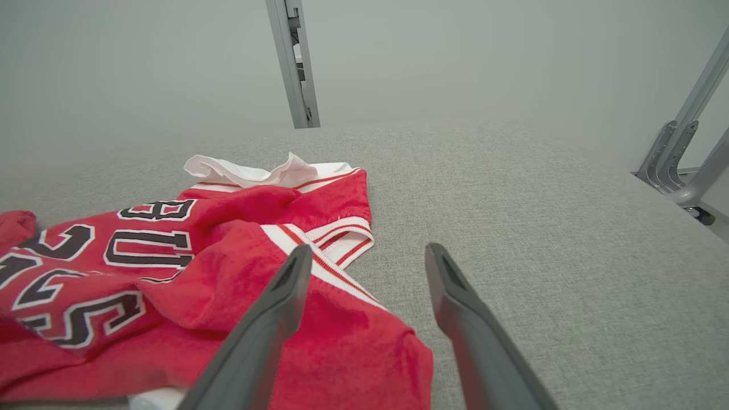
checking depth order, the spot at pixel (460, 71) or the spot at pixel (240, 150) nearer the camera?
The spot at pixel (240, 150)
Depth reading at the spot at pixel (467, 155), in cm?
30 centimetres
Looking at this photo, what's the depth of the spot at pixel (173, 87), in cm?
51 centimetres
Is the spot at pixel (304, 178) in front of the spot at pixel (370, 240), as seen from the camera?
Nope
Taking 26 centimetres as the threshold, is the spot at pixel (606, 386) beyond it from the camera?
Nope
